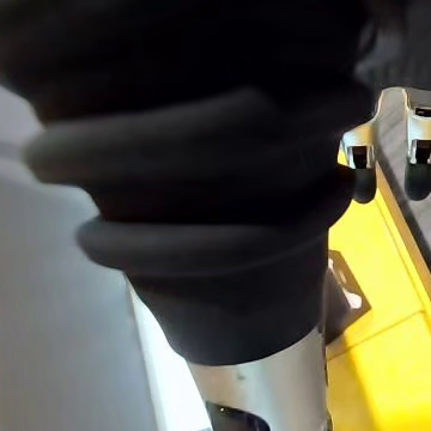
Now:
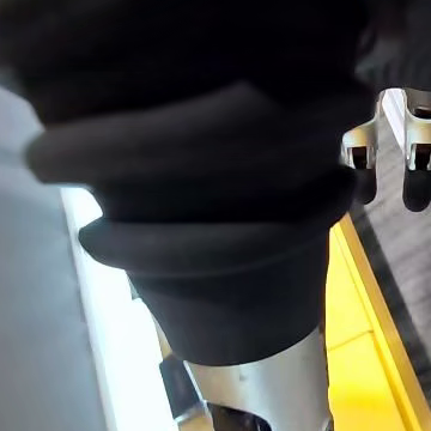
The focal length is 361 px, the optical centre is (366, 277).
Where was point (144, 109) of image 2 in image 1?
on the gripper
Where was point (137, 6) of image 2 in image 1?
on the gripper
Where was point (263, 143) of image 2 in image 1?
on the gripper
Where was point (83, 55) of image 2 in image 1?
on the gripper
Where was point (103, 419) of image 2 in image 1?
[151, 412]
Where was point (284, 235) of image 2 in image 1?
on the gripper
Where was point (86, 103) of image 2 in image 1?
on the gripper
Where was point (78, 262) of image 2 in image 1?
hidden
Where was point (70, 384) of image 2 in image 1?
[120, 378]
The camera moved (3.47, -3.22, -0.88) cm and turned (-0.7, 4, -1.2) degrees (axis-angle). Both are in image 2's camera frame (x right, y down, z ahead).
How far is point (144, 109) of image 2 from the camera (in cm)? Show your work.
Match in image 1: it moves with the camera, so can't triangulate
Estimated depth ≈ 4.2 cm
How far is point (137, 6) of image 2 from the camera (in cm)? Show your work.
Match in image 1: it moves with the camera, so can't triangulate
Estimated depth ≈ 3.5 cm
